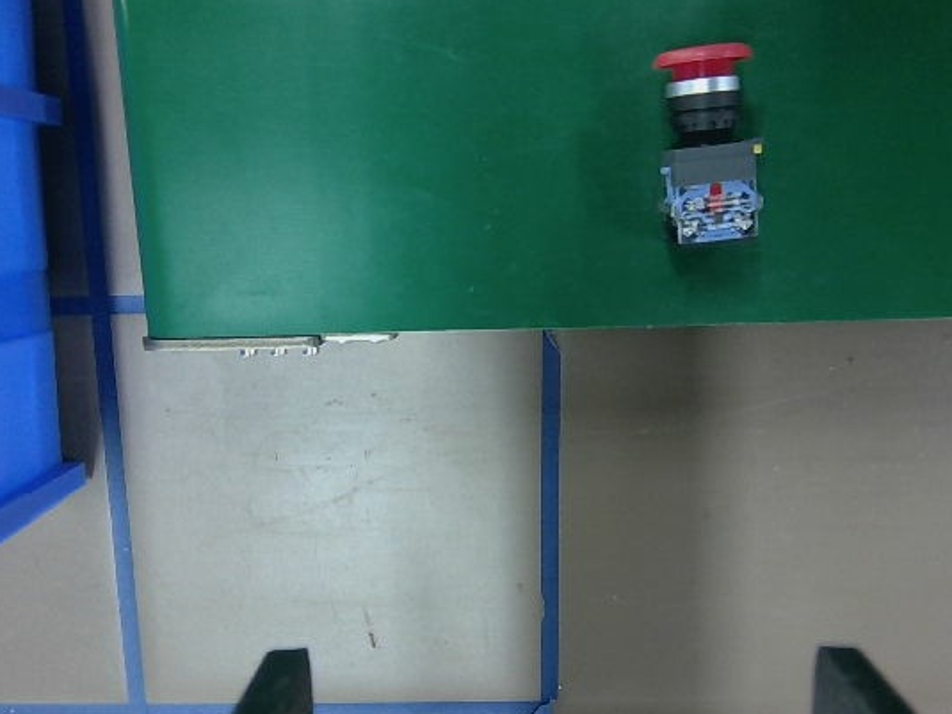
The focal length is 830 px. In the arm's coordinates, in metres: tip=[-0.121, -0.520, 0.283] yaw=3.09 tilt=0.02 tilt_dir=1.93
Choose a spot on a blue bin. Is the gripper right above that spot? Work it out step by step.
Blue bin: pixel (0, 472)
Going straight down, the gripper lands at: (527, 401)
Offset right in the picture ~ -0.251 m
Offset up in the picture ~ -0.018 m
Picture right, in the arm's axes = (cos(yaw), sin(yaw)) = (cos(3.09), sin(3.09)) = (-0.999, 0.052)
Picture up, in the arm's axes = (-sin(yaw), cos(yaw)) = (-0.052, -0.999)
Move = offset right * picture right + offset up * picture up = -0.251 * (-0.999, 0.052) + (-0.018) * (-0.052, -0.999) = (0.252, 0.005) m
Goal = tip + move = (-0.121, -0.520) + (0.252, 0.005) = (0.131, -0.515) m
Distance to move = sqrt(0.252**2 + 0.005**2) = 0.252 m
Lined up (within 0.02 m)? 0.252 >= 0.02, so no
